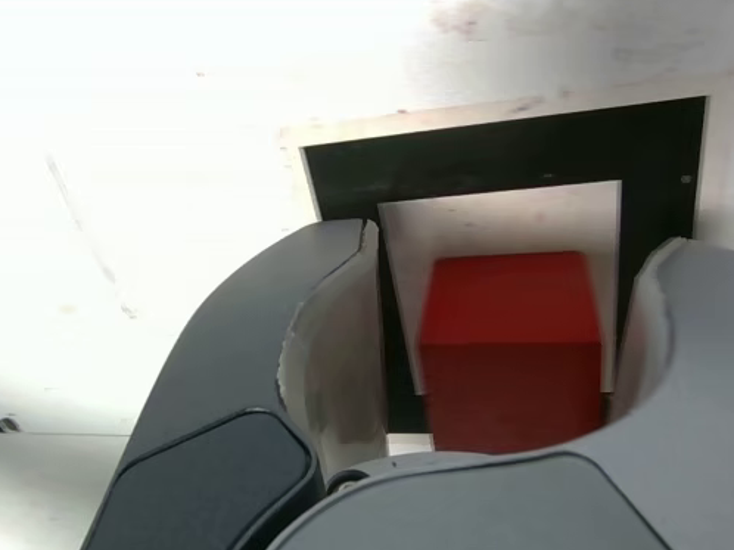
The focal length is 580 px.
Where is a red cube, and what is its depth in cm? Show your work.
Location: (510, 329)
Endpoints: (420, 358), (600, 349)
Size in pixels = √((600 − 420)² + (358 − 349)²) = 180 px
Actual size ≈ 3.9 cm
Depth = focal length × actual size ÷ size in pixels = 580 × 3.9 ÷ 180 = 12.6 cm
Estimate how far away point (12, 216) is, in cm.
18.5
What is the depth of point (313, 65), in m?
0.141
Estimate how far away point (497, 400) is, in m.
0.135
